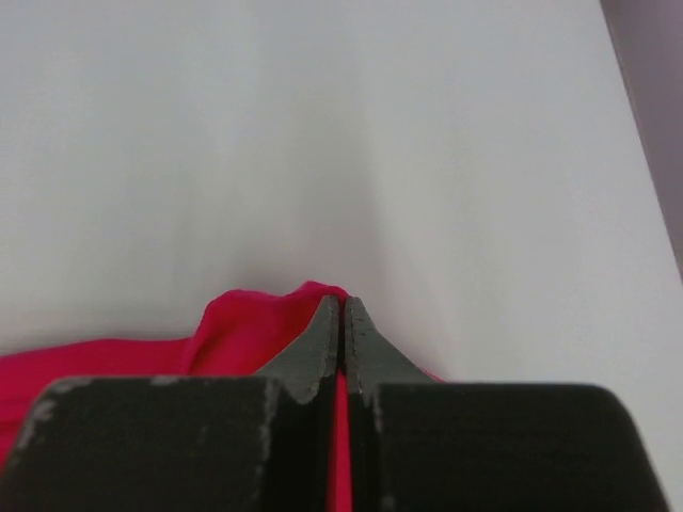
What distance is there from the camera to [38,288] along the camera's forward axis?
32.5 cm

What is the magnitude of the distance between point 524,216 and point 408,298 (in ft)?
0.463

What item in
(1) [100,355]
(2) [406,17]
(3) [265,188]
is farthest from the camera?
(2) [406,17]

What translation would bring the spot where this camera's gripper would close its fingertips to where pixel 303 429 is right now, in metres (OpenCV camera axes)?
(-0.003, 0.004, -0.099)

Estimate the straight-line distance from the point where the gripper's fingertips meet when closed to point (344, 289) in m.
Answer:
0.203

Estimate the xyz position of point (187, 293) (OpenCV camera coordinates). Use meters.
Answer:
(-0.120, 0.028, 0.338)

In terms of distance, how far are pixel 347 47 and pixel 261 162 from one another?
149 millimetres

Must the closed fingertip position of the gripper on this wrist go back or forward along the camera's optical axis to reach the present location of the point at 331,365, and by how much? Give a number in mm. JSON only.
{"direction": "back", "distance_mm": 59}

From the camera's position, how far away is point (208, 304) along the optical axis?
1.048ft

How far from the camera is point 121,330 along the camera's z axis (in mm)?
325

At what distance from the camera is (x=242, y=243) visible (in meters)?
0.351

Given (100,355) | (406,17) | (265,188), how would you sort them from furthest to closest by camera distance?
(406,17)
(265,188)
(100,355)

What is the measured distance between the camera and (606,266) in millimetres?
392

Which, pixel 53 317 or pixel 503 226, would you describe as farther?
pixel 503 226

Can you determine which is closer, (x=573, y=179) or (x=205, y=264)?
(x=205, y=264)

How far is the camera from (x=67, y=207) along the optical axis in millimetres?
341

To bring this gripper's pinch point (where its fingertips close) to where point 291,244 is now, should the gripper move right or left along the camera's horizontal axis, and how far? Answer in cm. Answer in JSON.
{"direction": "left", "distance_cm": 3.8}

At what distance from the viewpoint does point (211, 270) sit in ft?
1.128

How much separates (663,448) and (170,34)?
57.2 centimetres

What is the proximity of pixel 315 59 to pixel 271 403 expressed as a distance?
415 millimetres

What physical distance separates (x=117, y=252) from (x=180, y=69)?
17.4 centimetres

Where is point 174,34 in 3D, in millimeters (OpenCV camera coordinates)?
(-150, -206, 388)

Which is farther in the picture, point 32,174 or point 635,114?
point 635,114

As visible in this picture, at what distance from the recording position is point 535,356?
0.361m

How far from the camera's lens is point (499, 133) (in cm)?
41.0

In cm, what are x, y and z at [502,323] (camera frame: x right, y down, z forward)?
(14.2, 5.7, 36.3)
